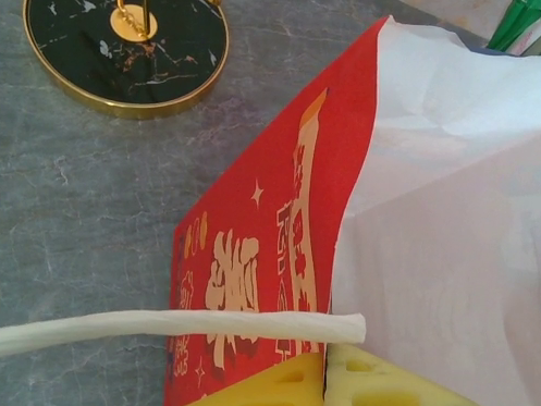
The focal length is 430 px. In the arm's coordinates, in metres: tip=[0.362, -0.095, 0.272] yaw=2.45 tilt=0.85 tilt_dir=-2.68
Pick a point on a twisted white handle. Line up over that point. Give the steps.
Twisted white handle: pixel (316, 328)
Going straight down, the gripper lands at: (194, 353)
Gap right in the picture ≈ -0.008 m (as if seen from straight overhead; perspective puts the point's pixel right of the landing spot)
Gap up in the picture ≈ 0.008 m
Picture right, in the arm's axes = (cos(yaw), sin(yaw)) = (cos(2.45), sin(2.45)) = (-0.770, 0.638)
Picture up, in the arm's axes = (-sin(yaw), cos(yaw)) = (-0.638, -0.770)
Move = gap right × picture right + gap up × picture up = -0.008 × (-0.770, 0.638) + 0.008 × (-0.638, -0.770) = (0.001, -0.011) m
Target = tip + move = (0.362, -0.095) + (0.001, -0.011) = (0.363, -0.106) m
Length of the move = √(0.001² + (-0.011)²) = 0.011 m
Already lined up (within 0.02 m)? 0.011 < 0.02, so yes
